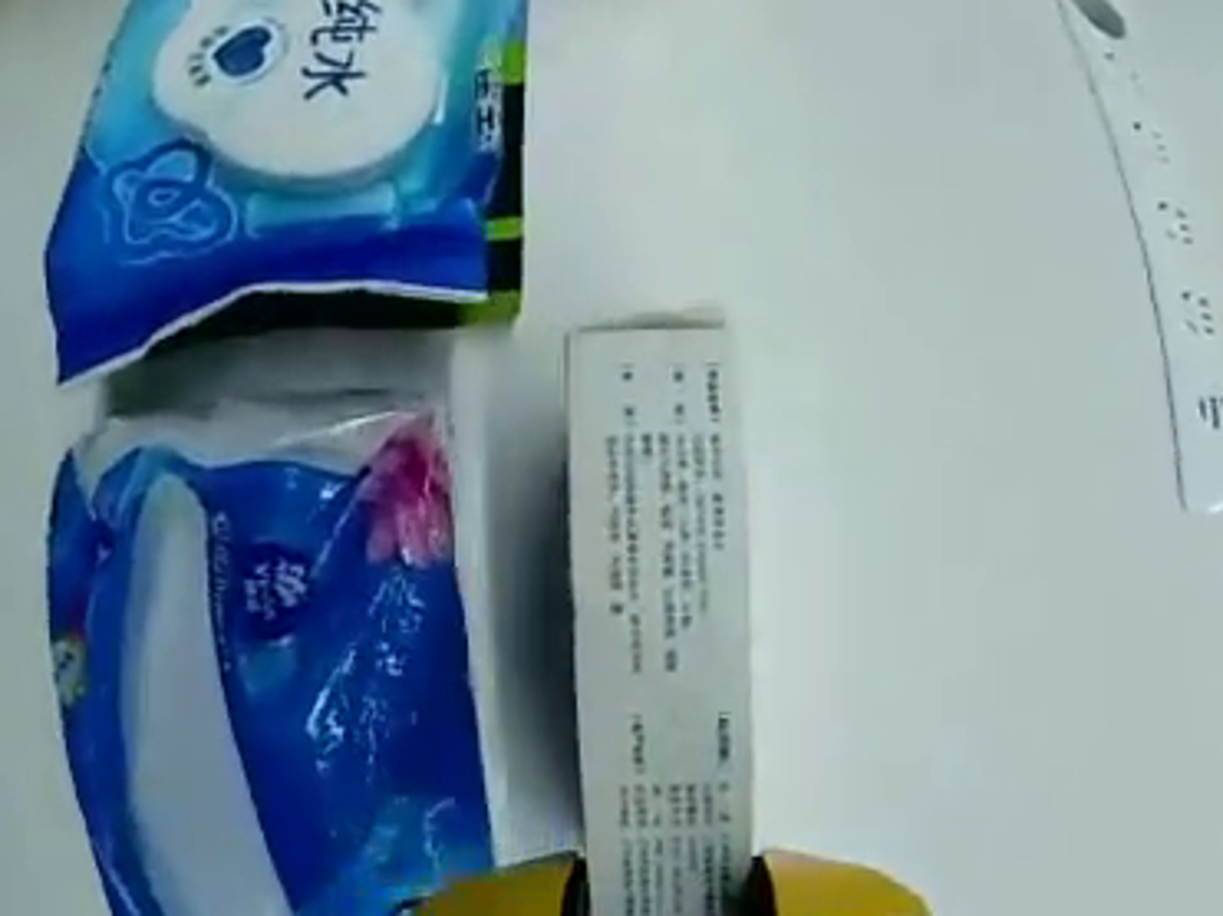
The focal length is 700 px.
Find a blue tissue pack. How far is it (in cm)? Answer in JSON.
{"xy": [255, 716], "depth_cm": 9.8}
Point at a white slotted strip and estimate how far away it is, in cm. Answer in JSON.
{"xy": [1158, 205], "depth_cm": 21.4}
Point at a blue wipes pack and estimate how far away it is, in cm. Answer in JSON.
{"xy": [308, 90], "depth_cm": 11.2}
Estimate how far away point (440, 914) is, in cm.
8.5
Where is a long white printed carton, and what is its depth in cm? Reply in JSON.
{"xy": [657, 634], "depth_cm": 10.3}
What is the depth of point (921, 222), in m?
0.19
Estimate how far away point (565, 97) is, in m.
0.17
